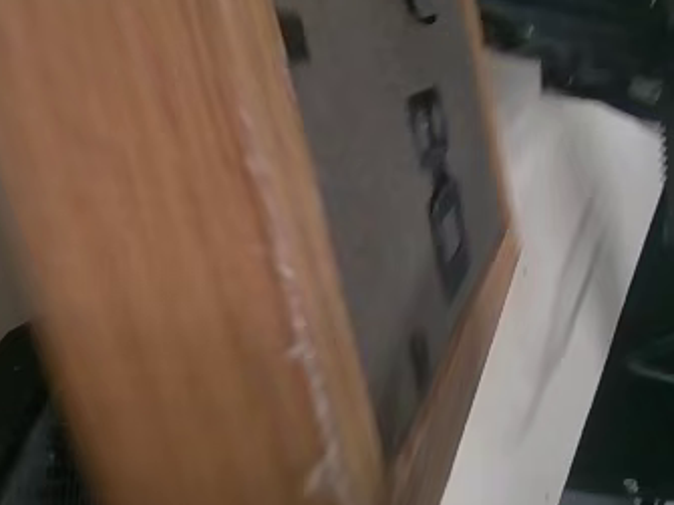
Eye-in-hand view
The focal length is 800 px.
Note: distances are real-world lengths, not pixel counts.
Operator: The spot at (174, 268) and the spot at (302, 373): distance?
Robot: about 1.3 centimetres
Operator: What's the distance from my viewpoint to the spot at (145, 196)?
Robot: about 6.2 centimetres
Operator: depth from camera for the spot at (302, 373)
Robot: about 6.3 centimetres
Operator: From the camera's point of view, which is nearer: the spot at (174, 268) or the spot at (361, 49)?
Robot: the spot at (174, 268)
